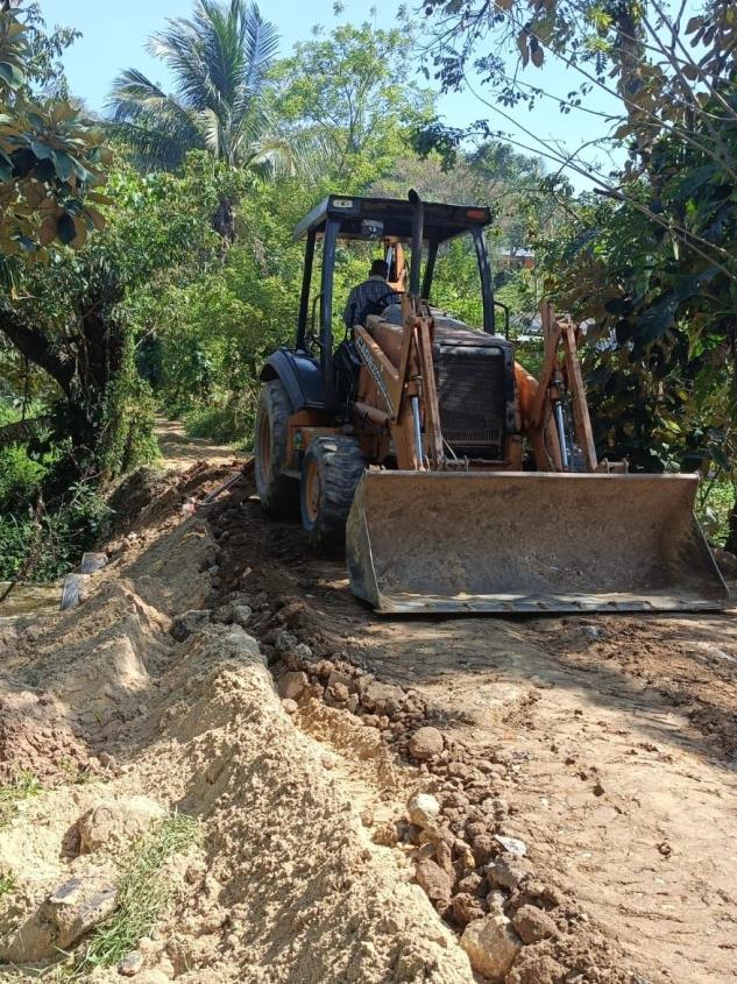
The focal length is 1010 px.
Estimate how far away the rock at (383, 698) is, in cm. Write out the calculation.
Edges: (362, 697), (405, 697)
True span ≈ 19.6 cm
Span in the image = 405 - 362 = 43 px
Depth = focal length × true span / span in the image = 1010 × 19.6 / 43 = 460.4 cm
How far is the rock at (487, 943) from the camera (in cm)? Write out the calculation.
Edges: (473, 920), (502, 979)
True span ≈ 17.7 cm
Span in the image = √((502 - 473)² + (979 - 920)²) = 66 px
Depth = focal length × true span / span in the image = 1010 × 17.7 / 66 = 270.9 cm
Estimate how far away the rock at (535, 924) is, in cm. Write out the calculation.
Edges: (512, 924), (556, 925)
True span ≈ 12.0 cm
Span in the image = √((556 - 512)² + (925 - 924)²) = 44 px
Depth = focal length × true span / span in the image = 1010 × 12.0 / 44 = 275.5 cm
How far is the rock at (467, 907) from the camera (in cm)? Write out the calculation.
Edges: (444, 912), (485, 912)
True span ≈ 11.7 cm
Span in the image = 485 - 444 = 41 px
Depth = focal length × true span / span in the image = 1010 × 11.7 / 41 = 288.2 cm
